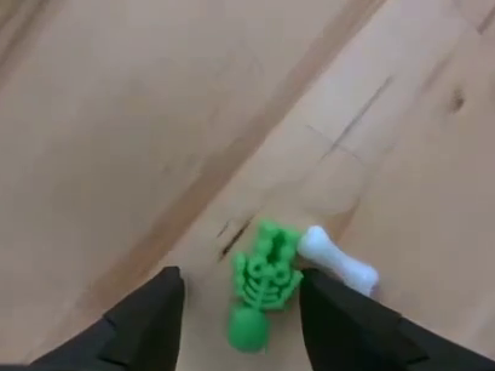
### Project the centers of the bright green skeleton trinket at x=260, y=287 and the white bone trinket at x=340, y=260 onto the image's horizontal axis. Which end of the resulting interval, right or left, comes from the bright green skeleton trinket at x=260, y=287?
Left

### If the white bone trinket at x=340, y=260 tows the bright green skeleton trinket at x=260, y=287 behind it, which way is the pair heading in the image, left or right?
Right

